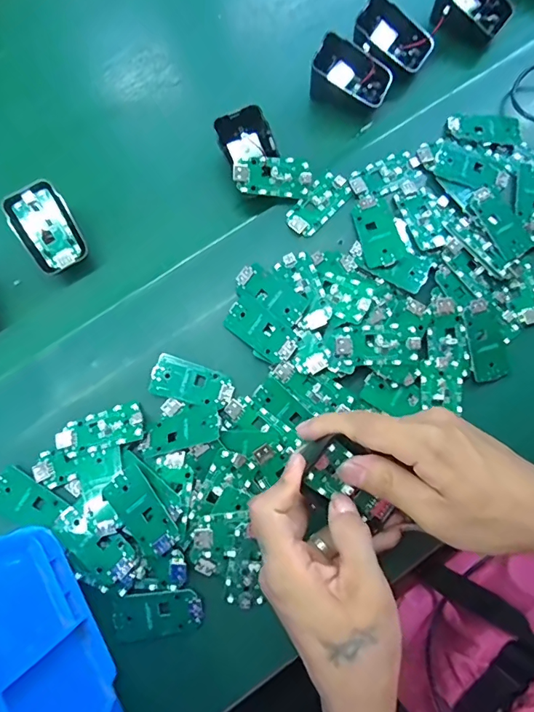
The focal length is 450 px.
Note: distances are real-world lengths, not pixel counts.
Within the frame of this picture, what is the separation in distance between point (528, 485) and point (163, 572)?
248mm

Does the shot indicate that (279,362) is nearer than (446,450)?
No

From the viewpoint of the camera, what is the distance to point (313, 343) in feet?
1.14

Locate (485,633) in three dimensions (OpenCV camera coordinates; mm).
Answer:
(185, 235, 379)

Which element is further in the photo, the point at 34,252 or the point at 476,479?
the point at 34,252

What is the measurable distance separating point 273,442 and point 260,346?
7.5 cm

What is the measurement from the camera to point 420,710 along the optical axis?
385 millimetres

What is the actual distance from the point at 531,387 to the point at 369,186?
0.21 metres

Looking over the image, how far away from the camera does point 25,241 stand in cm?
36.0

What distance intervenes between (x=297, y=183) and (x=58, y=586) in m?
0.35

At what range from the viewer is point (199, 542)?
0.31 metres

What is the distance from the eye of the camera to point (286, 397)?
0.34 metres

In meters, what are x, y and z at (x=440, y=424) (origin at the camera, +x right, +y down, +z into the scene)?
(0.100, 0.039, 0.260)

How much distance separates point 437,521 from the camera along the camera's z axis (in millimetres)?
248

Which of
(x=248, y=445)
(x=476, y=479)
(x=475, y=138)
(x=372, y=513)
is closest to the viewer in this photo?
(x=476, y=479)

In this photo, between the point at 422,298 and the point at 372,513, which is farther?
the point at 422,298

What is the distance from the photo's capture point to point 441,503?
9.72 inches

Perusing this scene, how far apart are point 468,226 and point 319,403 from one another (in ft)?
0.64

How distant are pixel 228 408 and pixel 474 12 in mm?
432

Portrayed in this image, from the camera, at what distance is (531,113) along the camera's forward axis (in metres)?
0.39

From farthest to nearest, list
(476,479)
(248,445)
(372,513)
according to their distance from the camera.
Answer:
1. (248,445)
2. (372,513)
3. (476,479)

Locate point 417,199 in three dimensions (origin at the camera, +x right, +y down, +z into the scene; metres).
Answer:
(0.128, -0.133, 0.382)

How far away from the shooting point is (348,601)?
0.24 meters
